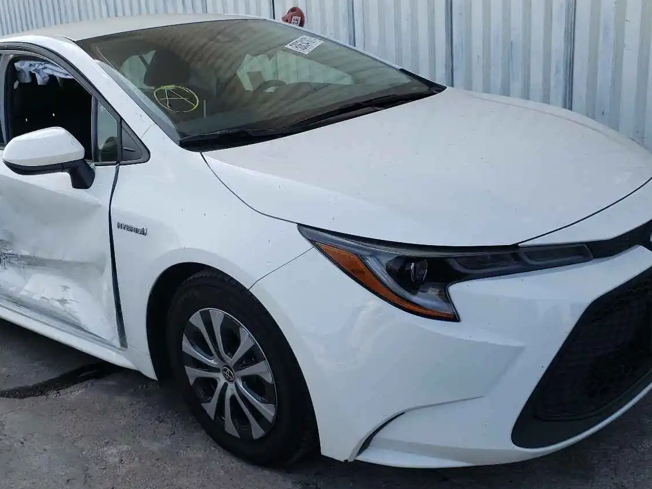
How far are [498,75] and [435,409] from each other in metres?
3.98

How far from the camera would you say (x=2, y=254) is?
379 cm

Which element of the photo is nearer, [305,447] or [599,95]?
[305,447]

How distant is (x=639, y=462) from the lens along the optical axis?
8.92ft

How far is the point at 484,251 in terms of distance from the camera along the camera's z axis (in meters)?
2.23

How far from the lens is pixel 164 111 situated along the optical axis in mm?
3020

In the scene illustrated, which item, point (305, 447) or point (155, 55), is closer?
point (305, 447)

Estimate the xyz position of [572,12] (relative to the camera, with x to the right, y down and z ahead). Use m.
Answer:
(1.60, -1.52, 5.34)

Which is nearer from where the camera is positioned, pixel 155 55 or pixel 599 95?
pixel 155 55

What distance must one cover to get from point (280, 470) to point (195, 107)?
1.41m

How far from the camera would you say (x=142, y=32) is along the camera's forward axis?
3544mm

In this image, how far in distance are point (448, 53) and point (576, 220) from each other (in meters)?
3.88

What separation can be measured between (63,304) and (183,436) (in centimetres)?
81

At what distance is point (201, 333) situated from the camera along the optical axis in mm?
2744

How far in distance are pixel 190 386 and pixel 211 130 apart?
949mm

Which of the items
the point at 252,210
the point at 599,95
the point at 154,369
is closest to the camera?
the point at 252,210

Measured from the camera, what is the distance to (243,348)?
8.50ft

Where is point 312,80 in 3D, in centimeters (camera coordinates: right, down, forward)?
(-6, -72, 351)

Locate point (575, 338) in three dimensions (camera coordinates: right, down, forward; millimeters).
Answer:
(678, 256, 2225)

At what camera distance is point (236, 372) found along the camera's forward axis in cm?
267

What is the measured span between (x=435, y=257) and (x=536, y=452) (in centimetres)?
63

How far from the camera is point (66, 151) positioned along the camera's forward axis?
9.64 feet

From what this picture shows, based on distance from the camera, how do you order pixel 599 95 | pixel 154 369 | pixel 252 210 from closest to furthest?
pixel 252 210 → pixel 154 369 → pixel 599 95
